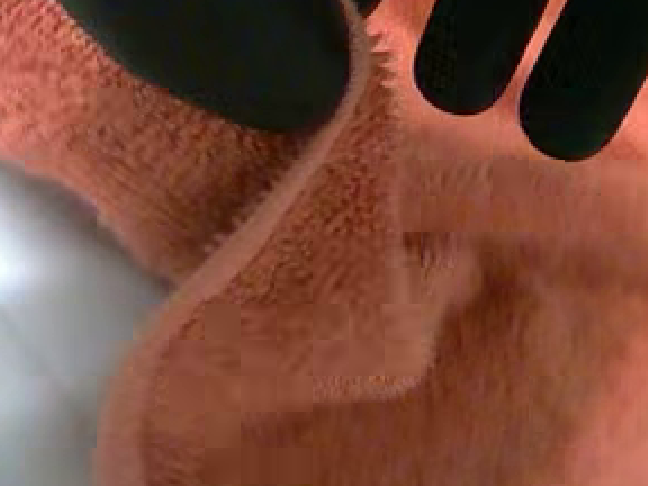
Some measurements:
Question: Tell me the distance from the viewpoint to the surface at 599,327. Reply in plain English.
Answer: From the lens, the surface at 599,327 is about 19.3cm away.

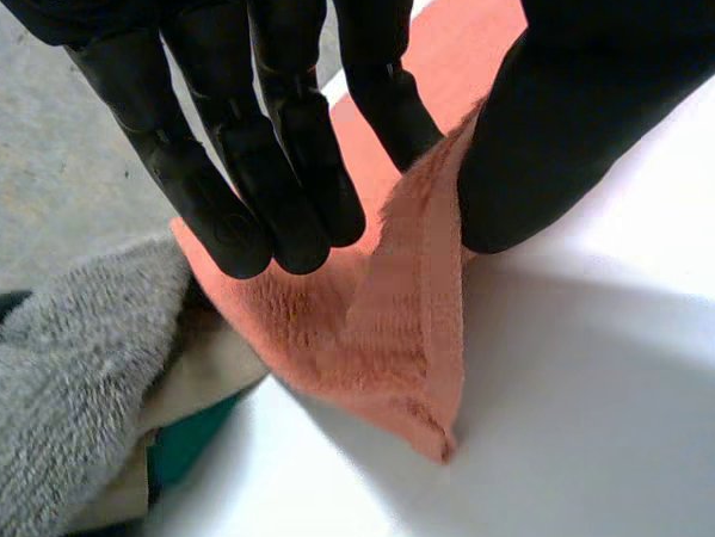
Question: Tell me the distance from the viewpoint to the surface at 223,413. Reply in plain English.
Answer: From the lens, the surface at 223,413 is about 20.7cm away.

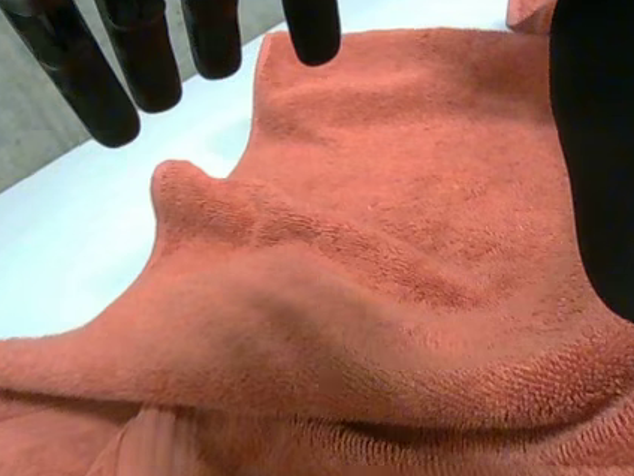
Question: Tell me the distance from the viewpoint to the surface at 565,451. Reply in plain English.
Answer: From the lens, the surface at 565,451 is about 19.3cm away.

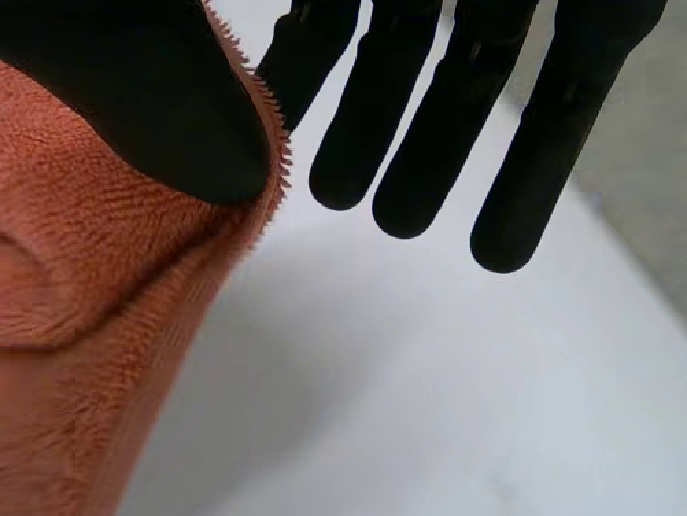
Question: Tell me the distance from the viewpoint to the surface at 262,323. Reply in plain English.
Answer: From the lens, the surface at 262,323 is about 28.3cm away.

